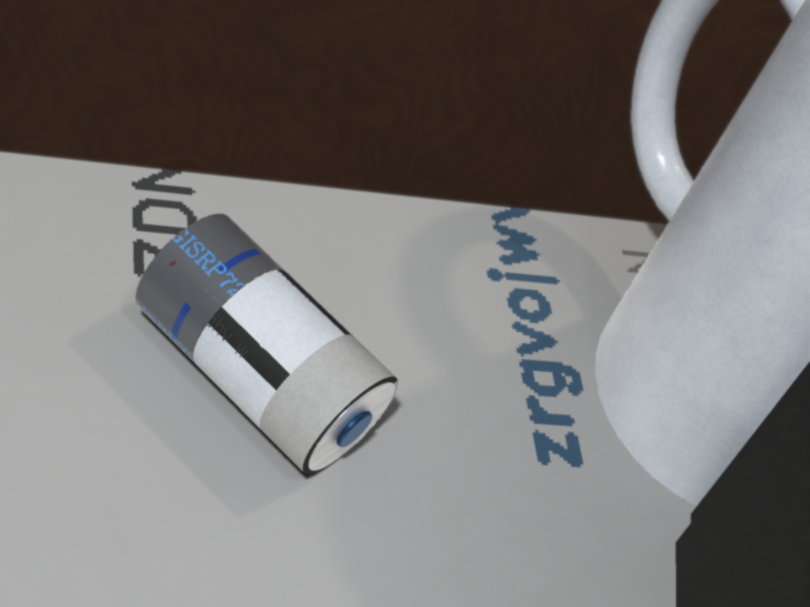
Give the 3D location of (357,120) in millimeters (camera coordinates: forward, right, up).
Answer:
(712, -20, 76)

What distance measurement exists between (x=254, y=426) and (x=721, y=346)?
0.310 ft

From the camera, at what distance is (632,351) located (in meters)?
0.364

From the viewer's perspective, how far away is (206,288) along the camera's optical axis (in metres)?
0.335

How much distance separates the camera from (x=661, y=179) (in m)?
0.387

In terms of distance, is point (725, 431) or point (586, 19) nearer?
point (725, 431)

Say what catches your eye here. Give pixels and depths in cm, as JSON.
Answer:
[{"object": "battery", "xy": [265, 341], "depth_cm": 33.1}]

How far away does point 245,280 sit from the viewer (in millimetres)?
336

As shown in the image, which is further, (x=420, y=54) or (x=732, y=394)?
(x=420, y=54)

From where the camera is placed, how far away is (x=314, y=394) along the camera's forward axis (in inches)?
12.87

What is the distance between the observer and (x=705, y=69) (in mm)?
712

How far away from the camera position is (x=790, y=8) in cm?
34.0

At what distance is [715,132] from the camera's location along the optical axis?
74.3cm

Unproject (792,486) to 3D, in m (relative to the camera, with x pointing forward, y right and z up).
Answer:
(0.308, 0.069, -0.033)

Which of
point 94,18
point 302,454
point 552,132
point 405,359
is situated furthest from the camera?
point 552,132

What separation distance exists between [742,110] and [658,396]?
0.210 ft

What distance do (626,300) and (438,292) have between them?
0.042m
